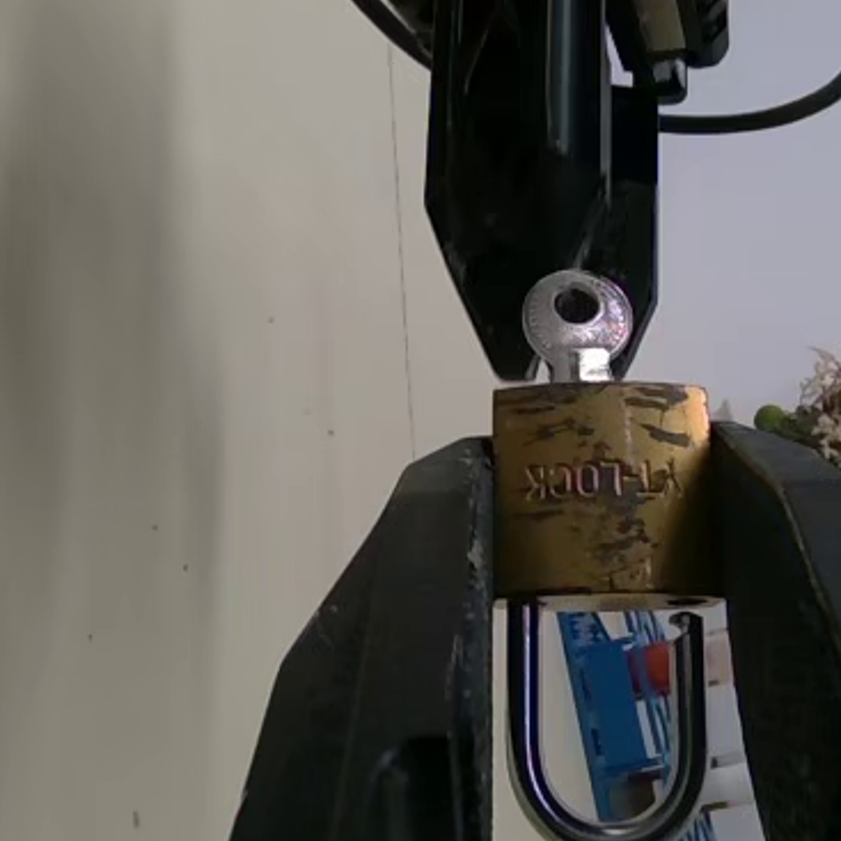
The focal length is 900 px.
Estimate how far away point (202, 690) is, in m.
0.217
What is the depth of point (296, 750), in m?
0.061
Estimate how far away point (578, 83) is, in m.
0.125
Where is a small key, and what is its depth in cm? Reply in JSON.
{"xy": [576, 310], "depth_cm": 11.1}
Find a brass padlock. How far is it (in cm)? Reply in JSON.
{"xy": [601, 459], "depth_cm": 9.4}
